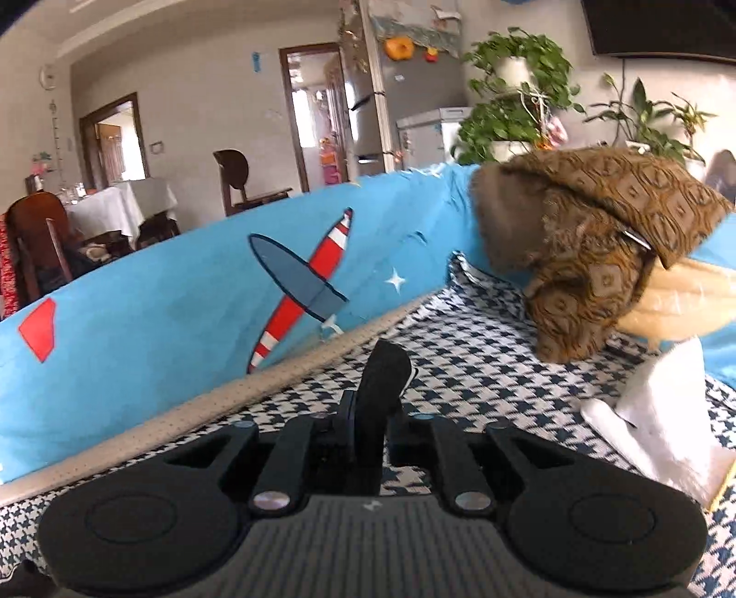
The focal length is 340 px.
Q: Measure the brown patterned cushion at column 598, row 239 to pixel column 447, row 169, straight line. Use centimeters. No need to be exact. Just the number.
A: 28
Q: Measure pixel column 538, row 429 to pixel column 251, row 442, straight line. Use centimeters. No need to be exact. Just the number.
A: 24
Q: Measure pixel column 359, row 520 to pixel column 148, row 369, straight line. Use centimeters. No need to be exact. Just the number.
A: 34
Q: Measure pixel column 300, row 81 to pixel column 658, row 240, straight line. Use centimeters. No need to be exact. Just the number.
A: 451
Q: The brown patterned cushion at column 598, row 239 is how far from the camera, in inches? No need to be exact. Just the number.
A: 9
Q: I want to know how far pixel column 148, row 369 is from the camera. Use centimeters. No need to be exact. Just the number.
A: 30
